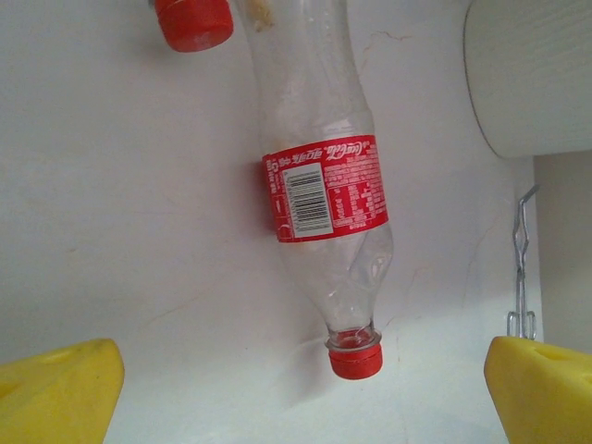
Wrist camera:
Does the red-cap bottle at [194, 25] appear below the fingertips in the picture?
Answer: No.
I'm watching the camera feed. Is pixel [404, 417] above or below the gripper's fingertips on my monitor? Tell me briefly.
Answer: In the photo, pixel [404, 417] is below the gripper's fingertips.
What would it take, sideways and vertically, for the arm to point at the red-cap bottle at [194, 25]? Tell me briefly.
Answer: Go 1.7 in left and 3.2 in up.
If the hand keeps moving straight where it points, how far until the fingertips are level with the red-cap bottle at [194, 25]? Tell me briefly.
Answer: Around 3.6 in to go.
